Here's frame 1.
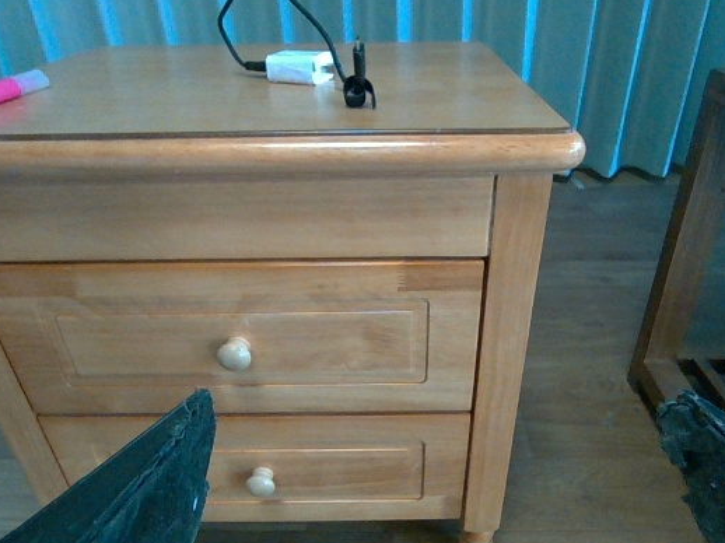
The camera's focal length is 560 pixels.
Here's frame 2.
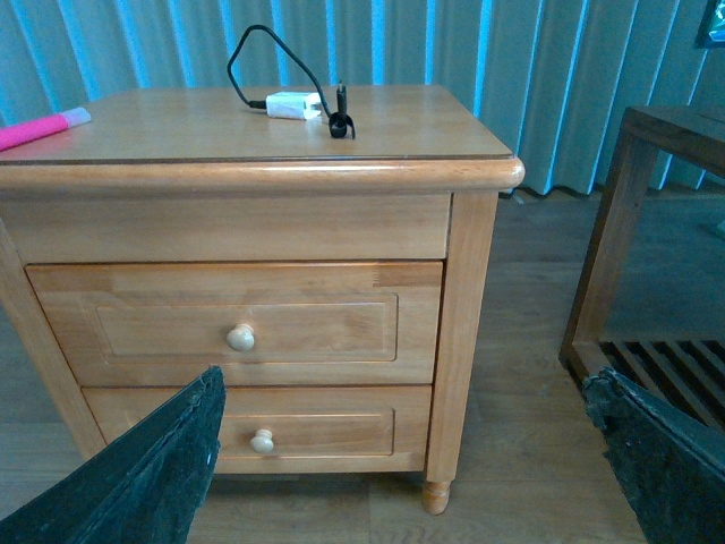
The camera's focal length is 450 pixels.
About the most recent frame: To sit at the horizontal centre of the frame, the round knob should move right.
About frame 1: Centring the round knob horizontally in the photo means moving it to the right.
